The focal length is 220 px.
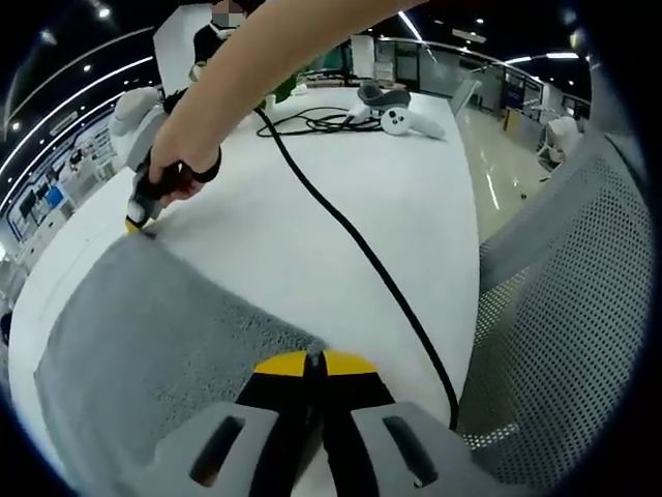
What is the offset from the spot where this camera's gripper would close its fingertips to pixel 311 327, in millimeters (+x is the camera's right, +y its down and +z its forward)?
(-7, 0, 14)

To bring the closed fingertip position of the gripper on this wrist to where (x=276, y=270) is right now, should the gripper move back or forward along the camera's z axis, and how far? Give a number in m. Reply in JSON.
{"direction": "forward", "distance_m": 0.049}

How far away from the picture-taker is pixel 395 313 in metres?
0.141

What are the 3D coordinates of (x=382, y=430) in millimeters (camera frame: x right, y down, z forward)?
(17, 53, 47)

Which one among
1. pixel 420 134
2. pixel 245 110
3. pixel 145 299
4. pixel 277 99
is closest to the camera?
pixel 245 110

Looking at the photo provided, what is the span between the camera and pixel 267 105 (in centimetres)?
51.0

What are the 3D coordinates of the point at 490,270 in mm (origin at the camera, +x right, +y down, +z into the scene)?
(149, 18, 157)

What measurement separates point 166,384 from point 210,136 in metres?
0.177

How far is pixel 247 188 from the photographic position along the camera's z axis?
0.897 feet

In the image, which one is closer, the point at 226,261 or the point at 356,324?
the point at 356,324

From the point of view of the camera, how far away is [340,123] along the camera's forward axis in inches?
16.32

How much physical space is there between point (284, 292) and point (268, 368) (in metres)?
0.077

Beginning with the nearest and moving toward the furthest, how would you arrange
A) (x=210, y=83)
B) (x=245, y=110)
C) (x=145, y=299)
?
(x=210, y=83) < (x=245, y=110) < (x=145, y=299)

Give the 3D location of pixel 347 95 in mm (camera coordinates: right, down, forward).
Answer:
(102, -763, 875)

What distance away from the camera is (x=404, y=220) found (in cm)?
20.7

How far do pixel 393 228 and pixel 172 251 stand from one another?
0.236 m

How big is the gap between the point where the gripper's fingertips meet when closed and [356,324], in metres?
0.026

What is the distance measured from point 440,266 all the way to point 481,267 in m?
0.050

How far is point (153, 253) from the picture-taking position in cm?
19.2

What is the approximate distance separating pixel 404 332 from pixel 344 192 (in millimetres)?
172

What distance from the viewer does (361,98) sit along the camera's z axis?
20.68 inches

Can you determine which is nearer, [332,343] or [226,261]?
[332,343]

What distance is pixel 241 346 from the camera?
119 millimetres

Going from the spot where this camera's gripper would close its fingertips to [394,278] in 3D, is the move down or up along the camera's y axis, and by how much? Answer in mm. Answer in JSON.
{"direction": "up", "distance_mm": 30}

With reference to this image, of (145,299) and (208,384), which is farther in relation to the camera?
(145,299)

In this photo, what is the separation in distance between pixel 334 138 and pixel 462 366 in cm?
41.4

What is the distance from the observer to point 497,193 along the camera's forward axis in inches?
66.77
